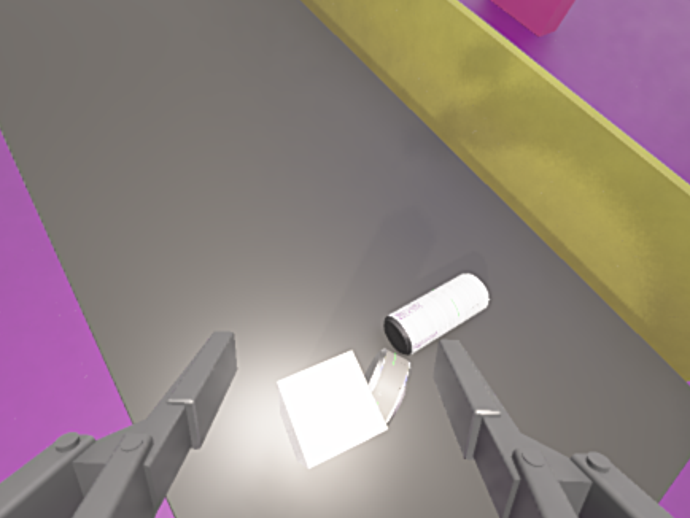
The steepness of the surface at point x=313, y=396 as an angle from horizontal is 0°.
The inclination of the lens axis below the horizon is 59°.
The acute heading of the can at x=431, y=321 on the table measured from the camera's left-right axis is 32°.
